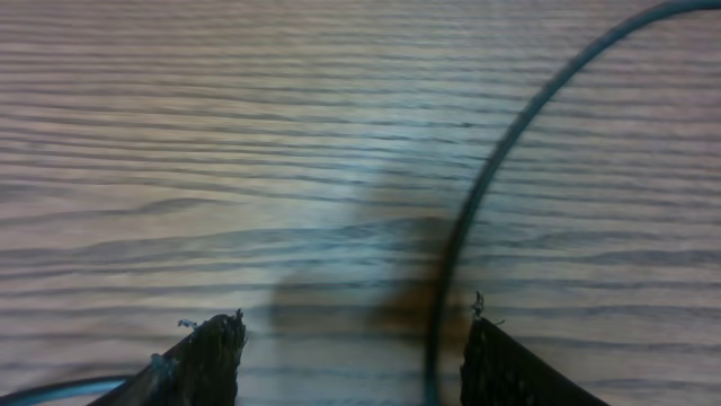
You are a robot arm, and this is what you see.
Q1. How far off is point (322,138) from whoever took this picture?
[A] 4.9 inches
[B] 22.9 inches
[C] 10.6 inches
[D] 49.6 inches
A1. [A] 4.9 inches

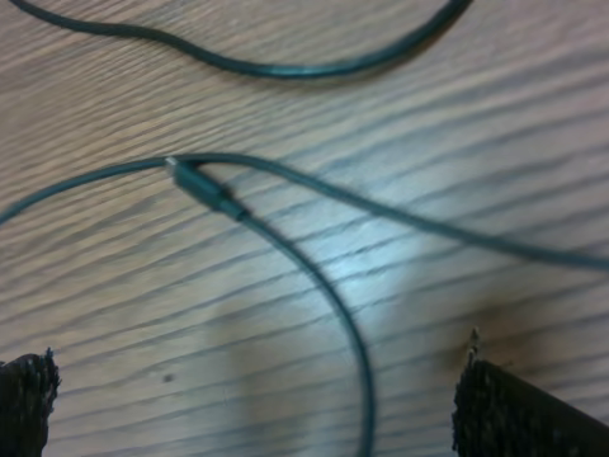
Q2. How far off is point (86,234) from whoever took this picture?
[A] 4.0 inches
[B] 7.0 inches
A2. [B] 7.0 inches

